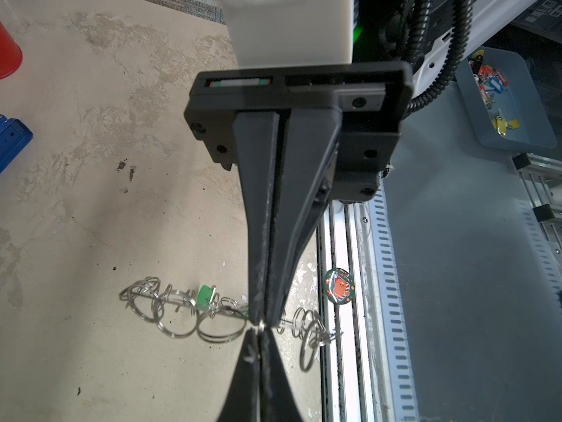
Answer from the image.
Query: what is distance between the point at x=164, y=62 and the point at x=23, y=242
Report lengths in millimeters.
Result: The direct distance between the point at x=164, y=62 and the point at x=23, y=242 works out to 342 millimeters.
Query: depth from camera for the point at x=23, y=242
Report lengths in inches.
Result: From the lens, the point at x=23, y=242 is about 10.1 inches away.
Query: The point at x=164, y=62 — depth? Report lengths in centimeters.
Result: In camera coordinates, the point at x=164, y=62 has a depth of 40.8 centimeters.
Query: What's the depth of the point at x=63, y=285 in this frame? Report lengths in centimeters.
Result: The point at x=63, y=285 is at a depth of 25.7 centimeters.
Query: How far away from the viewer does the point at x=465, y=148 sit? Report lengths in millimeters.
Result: The depth of the point at x=465, y=148 is 589 millimeters.
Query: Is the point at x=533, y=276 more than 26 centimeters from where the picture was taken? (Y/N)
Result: Y.
